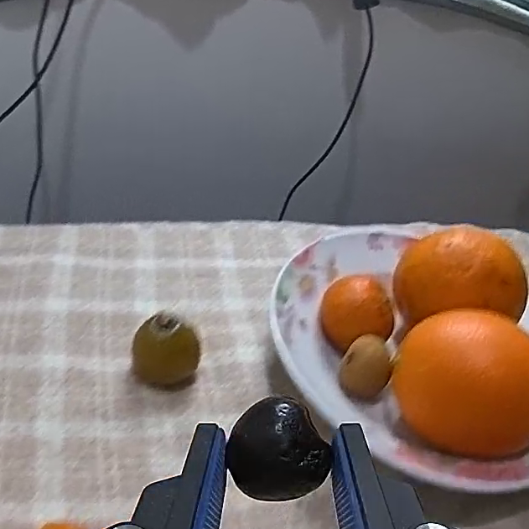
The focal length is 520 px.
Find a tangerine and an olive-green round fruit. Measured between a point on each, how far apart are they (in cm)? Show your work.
Tangerine: at (478, 386), depth ≈ 19.2 cm
Olive-green round fruit: at (165, 349), depth ≈ 21.9 cm
Gap in the image plane ≈ 12.9 cm
Depth gap = 21.9 - 19.2 = 2.7 cm
Distance = √(gap in the image plane² + depth gap²) = √(12.9² + 2.7²) = 13.2 cm
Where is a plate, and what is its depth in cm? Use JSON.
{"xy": [361, 254], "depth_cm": 29.9}
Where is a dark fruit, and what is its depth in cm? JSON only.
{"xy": [277, 458], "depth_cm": 11.4}
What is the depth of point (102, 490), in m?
0.185
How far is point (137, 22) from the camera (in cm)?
36.4
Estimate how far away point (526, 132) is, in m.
0.539
